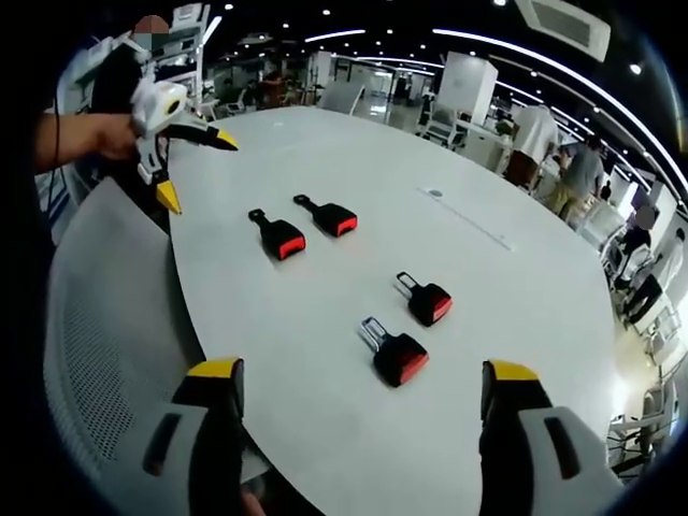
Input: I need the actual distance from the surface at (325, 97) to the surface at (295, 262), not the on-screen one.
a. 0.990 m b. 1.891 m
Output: b
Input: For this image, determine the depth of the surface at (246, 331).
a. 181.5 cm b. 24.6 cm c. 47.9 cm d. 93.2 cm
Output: b
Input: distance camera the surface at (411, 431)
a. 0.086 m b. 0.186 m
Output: b
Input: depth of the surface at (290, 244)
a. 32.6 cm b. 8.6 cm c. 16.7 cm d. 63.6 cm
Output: a
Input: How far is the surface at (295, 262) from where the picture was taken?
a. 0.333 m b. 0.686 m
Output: a
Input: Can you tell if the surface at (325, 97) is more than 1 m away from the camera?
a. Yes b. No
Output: a
